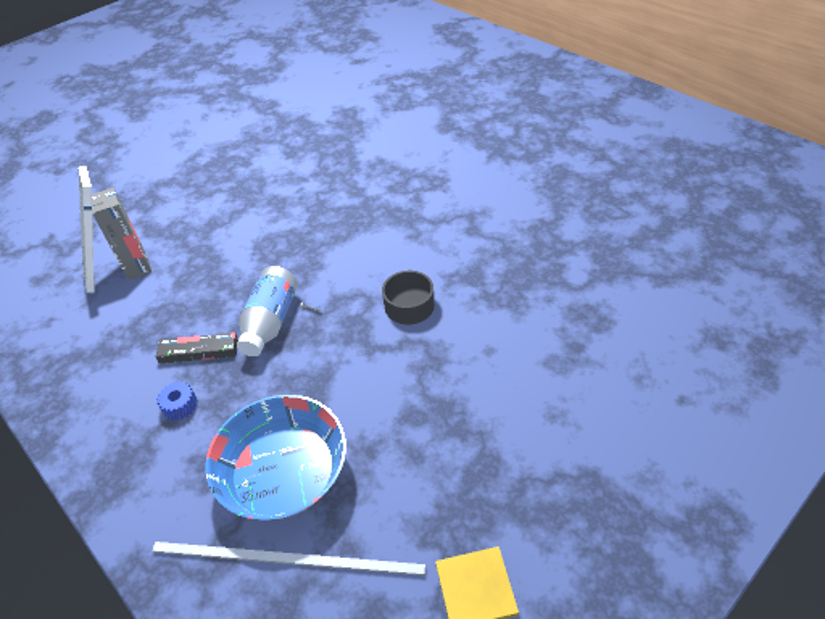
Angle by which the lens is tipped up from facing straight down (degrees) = 42
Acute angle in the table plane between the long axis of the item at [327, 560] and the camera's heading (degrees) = 79
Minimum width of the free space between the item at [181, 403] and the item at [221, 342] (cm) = 5
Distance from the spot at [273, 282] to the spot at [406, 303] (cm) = 17
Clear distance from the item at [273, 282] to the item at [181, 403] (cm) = 7
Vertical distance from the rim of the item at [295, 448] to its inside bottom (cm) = 3
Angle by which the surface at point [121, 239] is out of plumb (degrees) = 0
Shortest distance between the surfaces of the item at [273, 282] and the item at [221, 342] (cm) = 1
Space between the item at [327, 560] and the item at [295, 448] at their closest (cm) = 3
